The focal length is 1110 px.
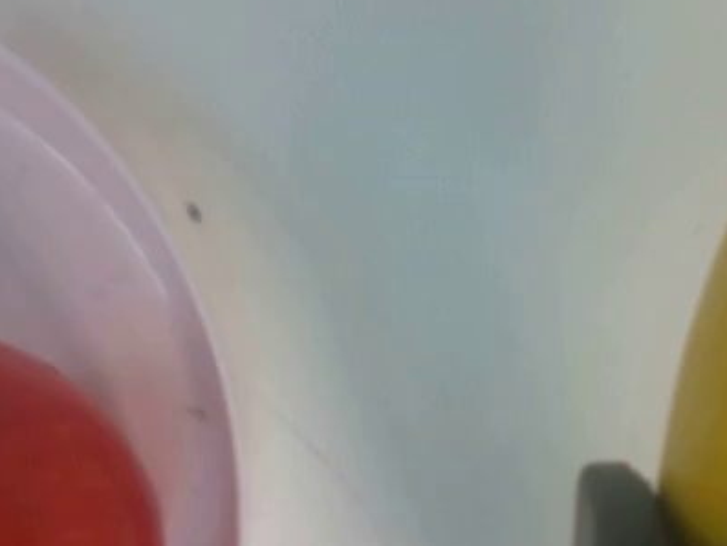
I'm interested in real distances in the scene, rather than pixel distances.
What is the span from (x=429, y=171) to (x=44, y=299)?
0.286ft

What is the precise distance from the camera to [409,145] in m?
0.226

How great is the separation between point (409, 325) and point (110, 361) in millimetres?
65

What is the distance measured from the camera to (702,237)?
0.691ft

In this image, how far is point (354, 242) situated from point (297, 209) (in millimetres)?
14

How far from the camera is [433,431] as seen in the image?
22.2 cm

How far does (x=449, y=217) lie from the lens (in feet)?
0.734

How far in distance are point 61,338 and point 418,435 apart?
0.080 m

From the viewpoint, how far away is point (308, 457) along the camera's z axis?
0.748 feet

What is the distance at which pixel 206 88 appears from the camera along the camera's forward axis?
9.31 inches

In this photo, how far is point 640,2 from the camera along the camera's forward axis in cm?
21.5

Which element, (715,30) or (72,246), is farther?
(72,246)

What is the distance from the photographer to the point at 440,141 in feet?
0.736

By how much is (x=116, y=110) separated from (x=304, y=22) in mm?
45

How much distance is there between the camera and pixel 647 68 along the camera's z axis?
0.214m

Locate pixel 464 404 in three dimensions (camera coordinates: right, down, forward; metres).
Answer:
(0.020, 0.026, 0.220)

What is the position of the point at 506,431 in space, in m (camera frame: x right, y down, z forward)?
(0.028, 0.032, 0.218)

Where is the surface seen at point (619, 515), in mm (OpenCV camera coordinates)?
(24, 22, 101)

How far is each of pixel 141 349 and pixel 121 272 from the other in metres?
0.017
